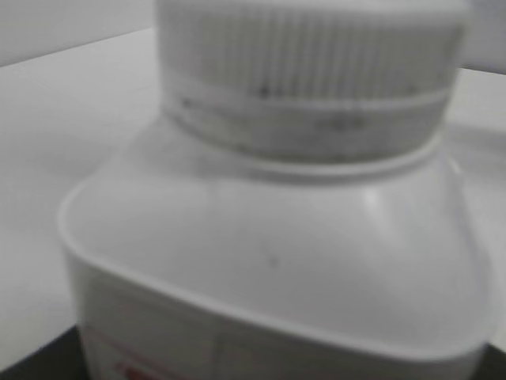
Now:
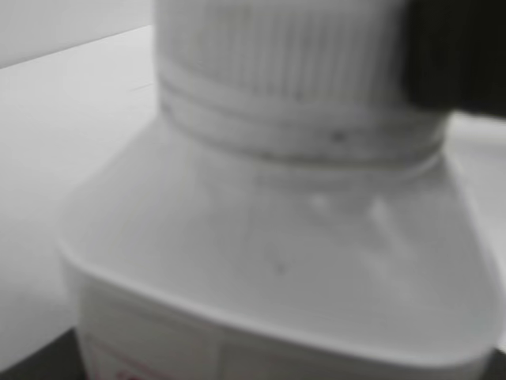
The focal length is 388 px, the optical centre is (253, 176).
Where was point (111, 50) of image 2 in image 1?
[116, 50]
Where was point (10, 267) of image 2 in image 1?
[15, 264]
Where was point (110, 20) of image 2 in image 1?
[115, 21]
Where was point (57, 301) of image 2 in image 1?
[61, 297]
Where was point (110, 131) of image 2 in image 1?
[114, 131]
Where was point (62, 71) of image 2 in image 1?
[66, 71]
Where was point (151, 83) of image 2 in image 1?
[155, 84]
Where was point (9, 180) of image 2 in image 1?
[13, 178]
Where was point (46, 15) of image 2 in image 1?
[51, 15]
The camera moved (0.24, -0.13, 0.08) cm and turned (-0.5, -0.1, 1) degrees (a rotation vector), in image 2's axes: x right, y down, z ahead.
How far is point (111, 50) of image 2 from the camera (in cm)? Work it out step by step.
Match in image 1: (116, 50)
Lens distortion: small
With the camera's turn undone = (116, 50) rotated by (0.5, 0.1, -1) degrees = (114, 49)
Shift in x = 114 - 111 = 3 px, too small to triangulate
Depth by eye ≈ 47.6 cm
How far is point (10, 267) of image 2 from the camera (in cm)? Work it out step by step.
Match in image 1: (15, 264)
Lens distortion: small
With the camera's turn undone = (15, 264) rotated by (0.5, 0.1, -1) degrees = (18, 264)
Shift in x = 18 - 10 = 8 px, too small to triangulate
Depth by eye ≈ 16.3 cm
